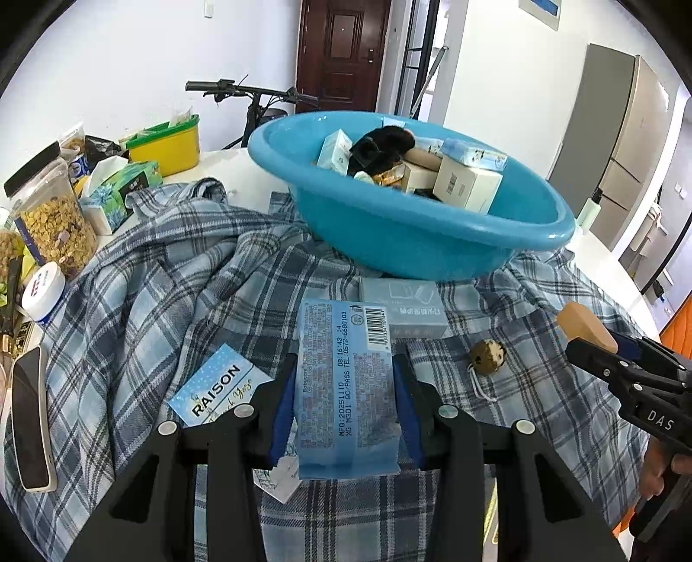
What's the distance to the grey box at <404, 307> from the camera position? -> approx. 19.2 centimeters
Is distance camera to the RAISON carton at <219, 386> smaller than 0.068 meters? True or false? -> false
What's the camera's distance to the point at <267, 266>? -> approx. 20.8 centimeters
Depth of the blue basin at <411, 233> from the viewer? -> approx. 16.7 centimeters
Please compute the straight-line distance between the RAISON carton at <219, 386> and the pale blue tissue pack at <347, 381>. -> approx. 8.1 centimeters
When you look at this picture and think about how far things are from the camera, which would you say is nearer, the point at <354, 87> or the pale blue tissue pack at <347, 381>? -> the pale blue tissue pack at <347, 381>
